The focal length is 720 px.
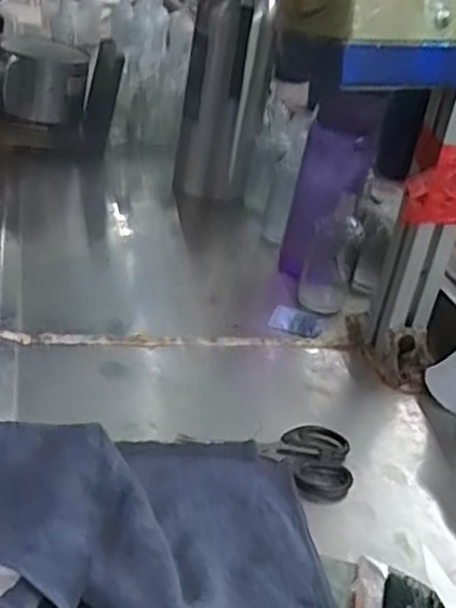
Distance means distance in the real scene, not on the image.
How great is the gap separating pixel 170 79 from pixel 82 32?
0.647 m

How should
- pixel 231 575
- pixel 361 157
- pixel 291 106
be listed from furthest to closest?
pixel 291 106
pixel 361 157
pixel 231 575

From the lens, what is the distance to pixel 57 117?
3.439 ft

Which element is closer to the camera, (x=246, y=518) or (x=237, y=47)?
(x=246, y=518)

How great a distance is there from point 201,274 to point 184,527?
462 millimetres

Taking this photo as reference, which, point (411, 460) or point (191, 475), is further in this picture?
point (411, 460)

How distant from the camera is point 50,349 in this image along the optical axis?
24.66 inches

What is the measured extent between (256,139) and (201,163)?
3.09 inches

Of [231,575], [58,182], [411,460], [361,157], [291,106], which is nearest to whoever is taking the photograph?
[231,575]

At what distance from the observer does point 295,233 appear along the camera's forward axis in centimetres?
83.1

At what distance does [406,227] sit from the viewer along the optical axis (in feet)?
2.133

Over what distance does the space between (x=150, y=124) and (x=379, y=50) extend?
66.6 centimetres

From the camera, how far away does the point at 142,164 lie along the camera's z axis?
1.065 meters

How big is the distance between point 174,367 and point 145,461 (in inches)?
5.34

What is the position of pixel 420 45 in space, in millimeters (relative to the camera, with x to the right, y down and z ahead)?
(134, -179, 514)

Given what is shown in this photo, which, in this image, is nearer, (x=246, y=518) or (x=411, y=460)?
(x=246, y=518)

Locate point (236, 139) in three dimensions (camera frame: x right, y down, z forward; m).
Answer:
(0.010, -0.212, 0.938)

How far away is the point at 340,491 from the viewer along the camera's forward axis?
0.533 metres

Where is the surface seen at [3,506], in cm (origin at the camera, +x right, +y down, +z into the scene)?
(-13.3, 12.1, 42.1)

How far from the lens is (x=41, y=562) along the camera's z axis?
39.2cm

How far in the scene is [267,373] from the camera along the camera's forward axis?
65.4cm

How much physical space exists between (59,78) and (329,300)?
514 millimetres

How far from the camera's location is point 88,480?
42.9cm
